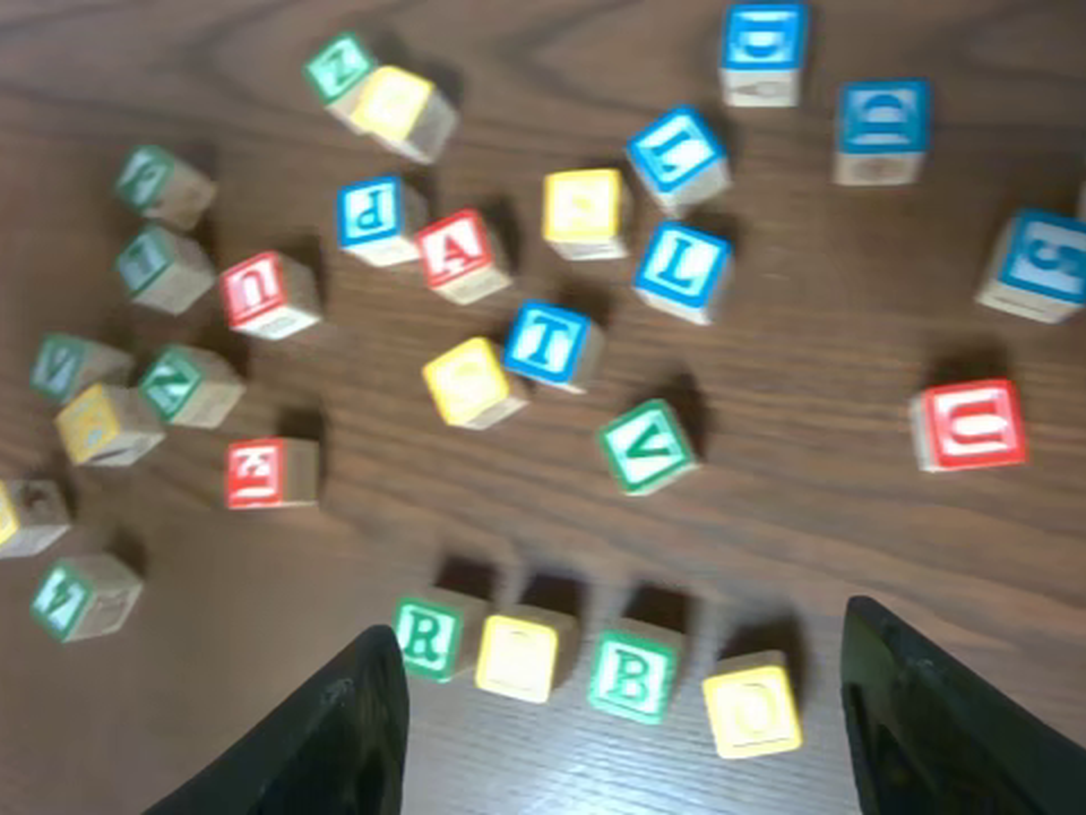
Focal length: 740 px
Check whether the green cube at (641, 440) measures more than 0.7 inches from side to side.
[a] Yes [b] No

a

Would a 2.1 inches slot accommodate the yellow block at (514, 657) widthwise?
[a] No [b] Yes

b

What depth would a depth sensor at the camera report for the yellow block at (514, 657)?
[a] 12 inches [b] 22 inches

a

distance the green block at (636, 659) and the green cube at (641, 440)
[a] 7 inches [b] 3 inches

b

